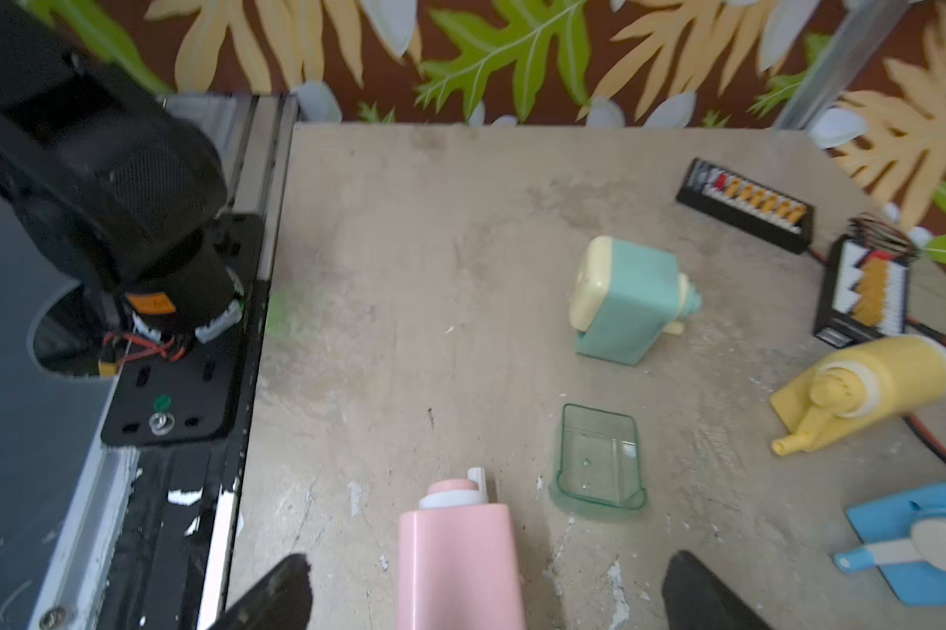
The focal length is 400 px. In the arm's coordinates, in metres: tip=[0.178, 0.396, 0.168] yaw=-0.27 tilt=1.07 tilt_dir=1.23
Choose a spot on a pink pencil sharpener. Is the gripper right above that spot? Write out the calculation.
Pink pencil sharpener: pixel (458, 589)
Going straight down, the gripper lands at: (462, 603)
Error right in the image: about -0.001 m
Error up in the image: about 0.005 m
Image right, in the arm's axes = (cos(yaw), sin(yaw)) = (cos(-0.27), sin(-0.27)) = (0.964, -0.267)
Image up, in the arm's axes = (-sin(yaw), cos(yaw)) = (0.267, 0.964)
Move = error right * image right + error up * image up = -0.001 * (0.964, -0.267) + 0.005 * (0.267, 0.964) = (0.000, 0.005) m
Goal = tip + move = (0.178, 0.396) + (0.000, 0.005) = (0.178, 0.401) m
Distance to move = sqrt(0.000^2 + 0.005^2) = 0.005 m
Lined up (within 0.02 m)? 0.005 < 0.02, so yes
